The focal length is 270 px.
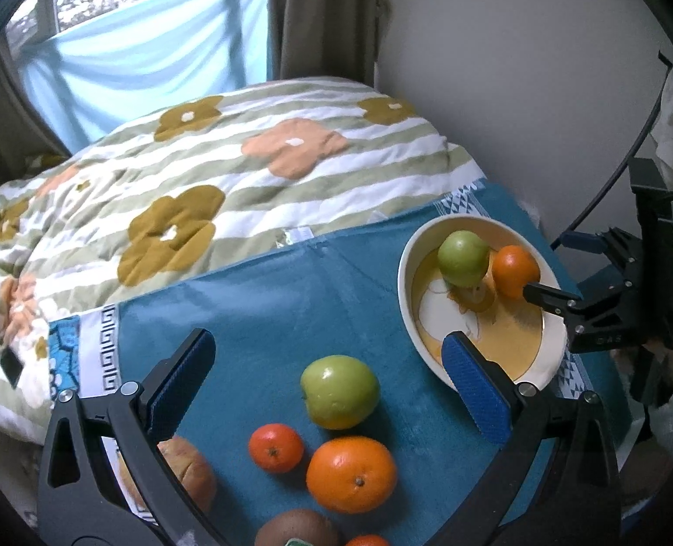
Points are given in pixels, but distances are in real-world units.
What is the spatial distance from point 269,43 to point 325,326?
1315mm

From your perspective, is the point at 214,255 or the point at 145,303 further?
the point at 214,255

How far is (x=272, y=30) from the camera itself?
811mm

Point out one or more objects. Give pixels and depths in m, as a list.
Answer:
- cream bowl (408, 301): 0.213 m
- small mandarin (275, 447): 0.148 m
- striped floral quilt (227, 175): 0.575 m
- teal cloth (286, 301): 0.236 m
- green apple (340, 391): 0.156 m
- orange (514, 272): 0.216 m

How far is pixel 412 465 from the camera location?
16.6cm

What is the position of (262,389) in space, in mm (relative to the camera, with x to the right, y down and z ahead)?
(-57, 93, 194)

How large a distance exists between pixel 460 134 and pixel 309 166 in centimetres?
63.9

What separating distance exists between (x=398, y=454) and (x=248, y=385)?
13.1 cm

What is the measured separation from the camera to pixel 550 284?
230mm

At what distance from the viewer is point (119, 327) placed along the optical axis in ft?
0.661

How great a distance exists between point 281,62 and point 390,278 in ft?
4.045

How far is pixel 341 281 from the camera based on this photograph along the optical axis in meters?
0.250

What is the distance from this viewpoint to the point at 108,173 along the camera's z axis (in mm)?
573

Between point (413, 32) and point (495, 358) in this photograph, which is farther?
point (413, 32)

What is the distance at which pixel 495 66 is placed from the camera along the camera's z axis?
551mm

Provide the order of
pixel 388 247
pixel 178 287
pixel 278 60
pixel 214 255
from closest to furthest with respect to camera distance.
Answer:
pixel 178 287 → pixel 388 247 → pixel 214 255 → pixel 278 60

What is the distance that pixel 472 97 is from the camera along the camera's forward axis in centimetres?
70.7

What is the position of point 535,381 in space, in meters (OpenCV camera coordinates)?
(0.177, 0.101, 0.176)
